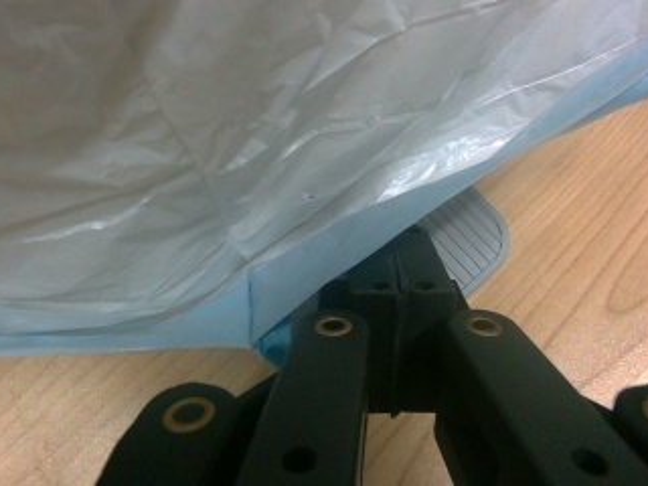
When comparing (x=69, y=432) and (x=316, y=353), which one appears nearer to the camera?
(x=316, y=353)

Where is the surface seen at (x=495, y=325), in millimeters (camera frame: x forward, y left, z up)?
(71, -28, -14)

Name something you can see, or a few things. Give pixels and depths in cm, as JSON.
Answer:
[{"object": "grey ribbed pedal", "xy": [468, 229], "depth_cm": 12.5}]

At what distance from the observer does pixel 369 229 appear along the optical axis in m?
0.069

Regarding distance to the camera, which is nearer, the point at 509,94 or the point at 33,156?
the point at 33,156

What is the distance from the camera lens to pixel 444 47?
59mm

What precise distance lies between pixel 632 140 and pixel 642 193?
23 mm

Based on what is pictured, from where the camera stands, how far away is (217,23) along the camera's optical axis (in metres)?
0.042

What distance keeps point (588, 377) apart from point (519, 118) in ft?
0.243

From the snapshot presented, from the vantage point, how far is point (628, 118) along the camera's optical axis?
15.0cm

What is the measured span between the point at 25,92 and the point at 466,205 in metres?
0.112

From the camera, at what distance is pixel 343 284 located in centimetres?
8.0

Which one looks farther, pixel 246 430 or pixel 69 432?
pixel 69 432

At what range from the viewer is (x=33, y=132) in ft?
0.140

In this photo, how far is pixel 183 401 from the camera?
0.059 metres

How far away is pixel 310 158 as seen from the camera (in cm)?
6.6

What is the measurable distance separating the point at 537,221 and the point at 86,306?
122 mm

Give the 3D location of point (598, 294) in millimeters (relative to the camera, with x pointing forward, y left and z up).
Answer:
(120, -77, -15)
